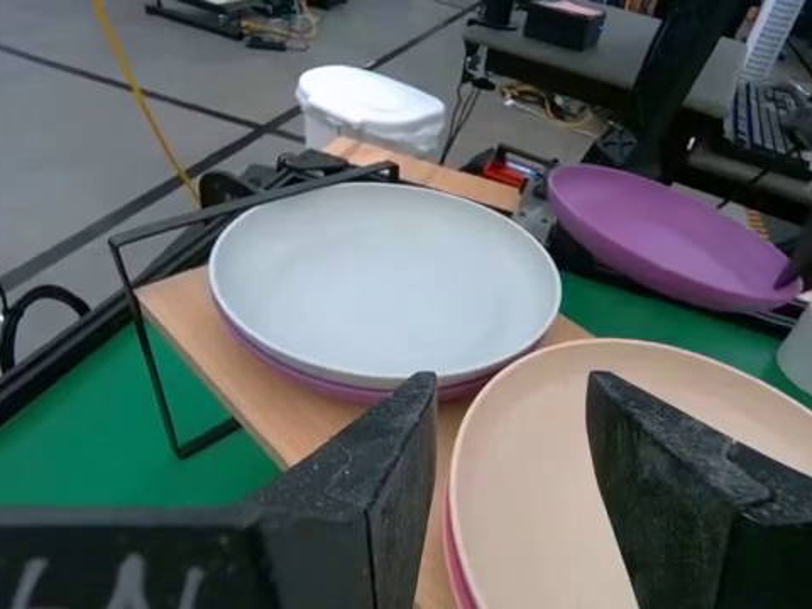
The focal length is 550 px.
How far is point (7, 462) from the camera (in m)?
0.372
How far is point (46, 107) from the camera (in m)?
2.525
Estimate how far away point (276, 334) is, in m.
0.298
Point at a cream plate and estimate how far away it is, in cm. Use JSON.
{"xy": [532, 530], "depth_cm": 23.5}
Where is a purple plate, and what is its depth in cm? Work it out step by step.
Position in the image: (662, 237)
Edge pixels: (549, 181), (786, 300)
Span in pixels = √((786 − 549)² + (300 − 181)²) = 265 px
Physical span ≈ 19.7 cm
Distance = focal length × physical span / span in pixels = 550 × 19.7 / 265 = 40.9 cm
